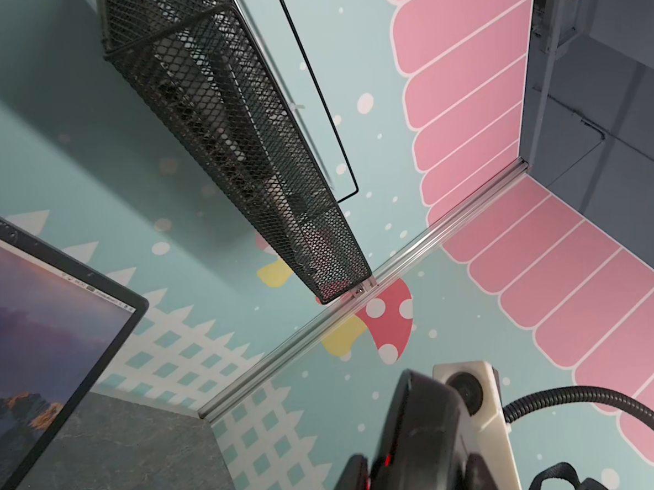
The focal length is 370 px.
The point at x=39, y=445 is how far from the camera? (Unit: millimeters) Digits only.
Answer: 387
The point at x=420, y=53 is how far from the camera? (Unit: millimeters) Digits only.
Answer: 594
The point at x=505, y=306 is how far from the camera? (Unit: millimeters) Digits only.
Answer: 751
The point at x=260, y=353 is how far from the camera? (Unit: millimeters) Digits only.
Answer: 855
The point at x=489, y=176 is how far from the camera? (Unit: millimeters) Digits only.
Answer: 917
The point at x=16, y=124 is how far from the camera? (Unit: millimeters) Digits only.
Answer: 422
